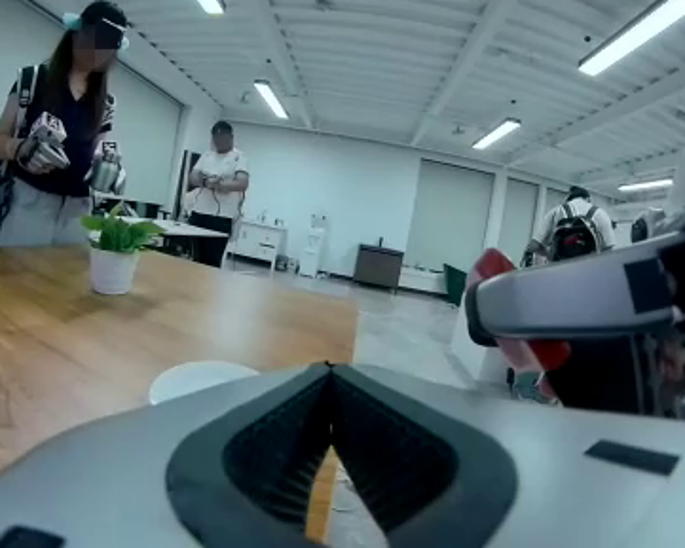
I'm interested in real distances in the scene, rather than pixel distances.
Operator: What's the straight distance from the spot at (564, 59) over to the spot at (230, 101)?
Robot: The segment joining the spot at (564, 59) and the spot at (230, 101) has a length of 4.95m.
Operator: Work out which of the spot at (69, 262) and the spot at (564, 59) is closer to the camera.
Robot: In the comparison between the spot at (69, 262) and the spot at (564, 59), the closer to the camera is the spot at (69, 262).
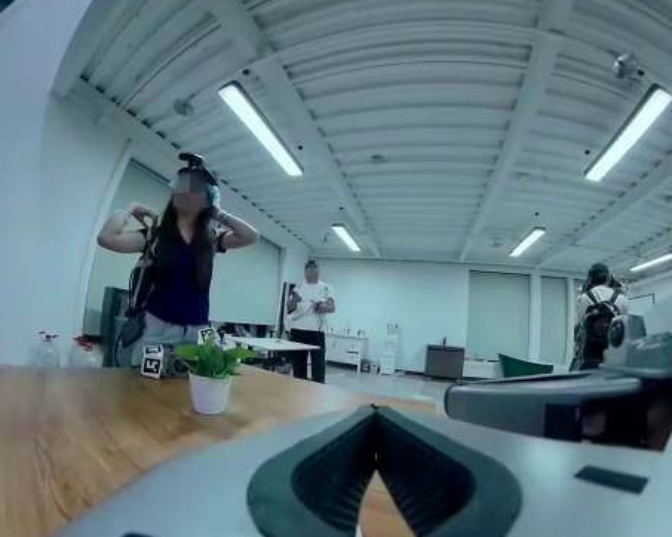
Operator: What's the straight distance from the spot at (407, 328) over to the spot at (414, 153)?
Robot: The segment joining the spot at (407, 328) and the spot at (414, 153) has a length of 3.44m.
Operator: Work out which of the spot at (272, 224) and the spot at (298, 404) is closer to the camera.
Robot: In the comparison between the spot at (272, 224) and the spot at (298, 404), the closer to the camera is the spot at (298, 404).
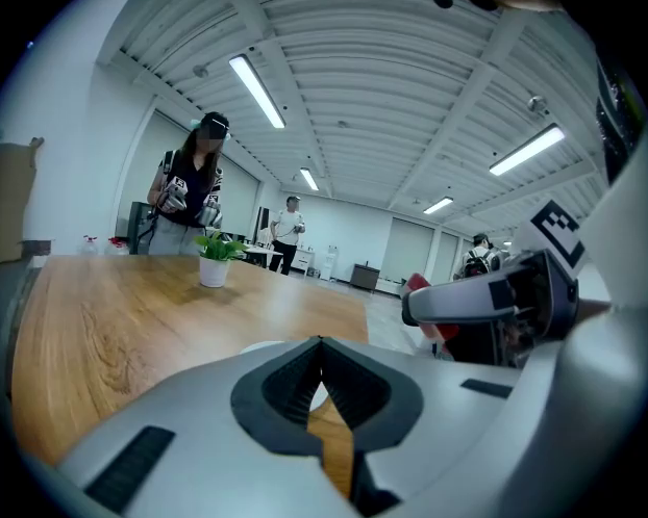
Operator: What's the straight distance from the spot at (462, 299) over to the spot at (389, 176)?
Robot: The segment joining the spot at (462, 299) and the spot at (389, 176) has a length of 3.82m.
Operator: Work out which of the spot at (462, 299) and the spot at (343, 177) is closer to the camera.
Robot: In the comparison between the spot at (462, 299) and the spot at (343, 177), the closer to the camera is the spot at (462, 299).
